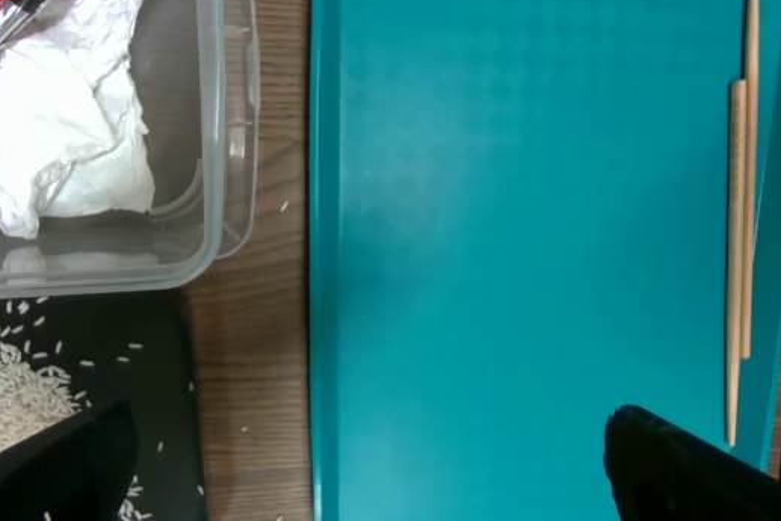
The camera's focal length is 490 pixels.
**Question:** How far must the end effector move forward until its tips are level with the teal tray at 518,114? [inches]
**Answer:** 8.5

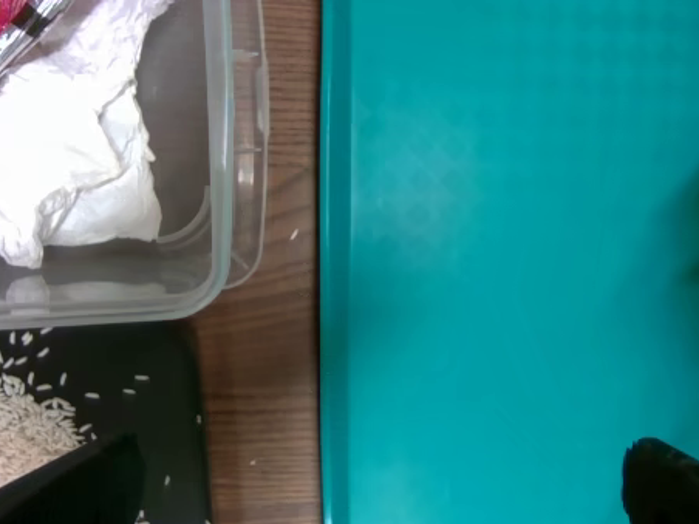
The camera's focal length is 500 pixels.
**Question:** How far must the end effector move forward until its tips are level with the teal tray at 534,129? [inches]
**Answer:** 8.6

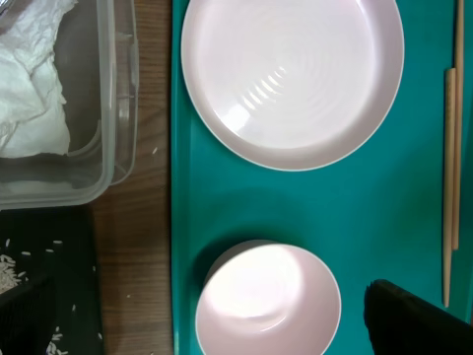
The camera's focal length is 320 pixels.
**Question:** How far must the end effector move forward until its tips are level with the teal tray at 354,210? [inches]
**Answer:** 7.5

